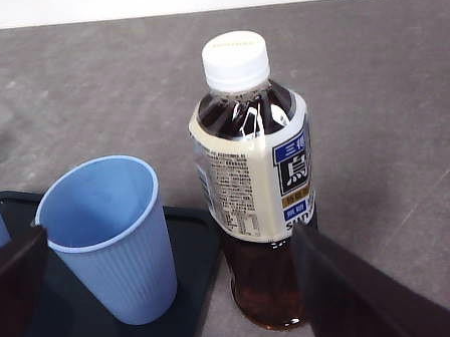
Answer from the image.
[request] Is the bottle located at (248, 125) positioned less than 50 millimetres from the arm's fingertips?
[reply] No
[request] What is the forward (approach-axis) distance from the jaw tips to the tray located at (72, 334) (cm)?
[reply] 16 centimetres
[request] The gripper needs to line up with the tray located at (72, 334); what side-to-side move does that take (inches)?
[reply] Left 3 inches
